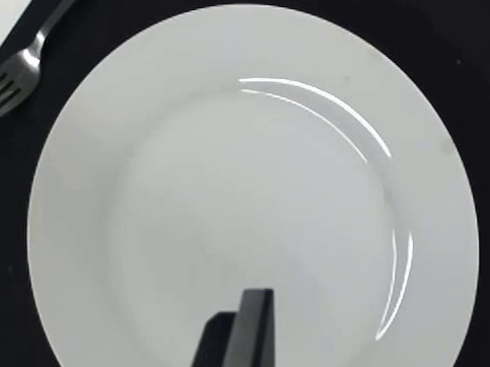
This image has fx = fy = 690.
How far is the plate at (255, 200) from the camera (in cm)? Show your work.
Physical size ≈ 23.7 cm
Edge pixels: (33, 185), (477, 246)
Size in the image = √((477 − 33)² + (246 − 185)²) = 448 px
Distance = focal length × physical size ÷ size in the image = 690 × 23.7 ÷ 448 = 36.5 cm
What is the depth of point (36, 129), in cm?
40.7
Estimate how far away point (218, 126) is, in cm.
36.5
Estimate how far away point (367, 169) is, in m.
0.343
